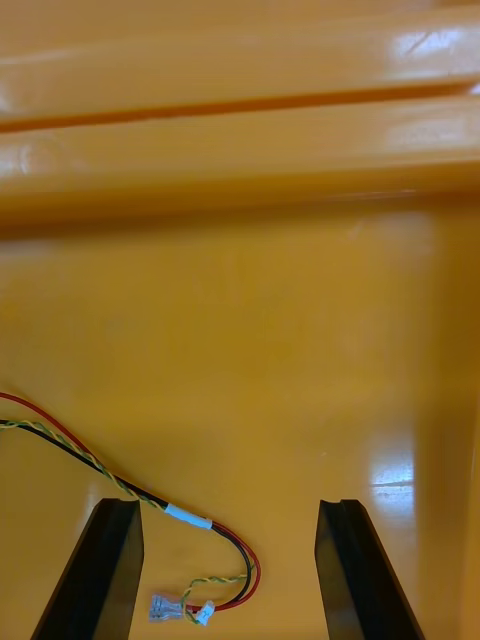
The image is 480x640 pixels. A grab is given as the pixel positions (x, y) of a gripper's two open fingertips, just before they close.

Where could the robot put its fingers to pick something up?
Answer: [[157, 612], [244, 569]]

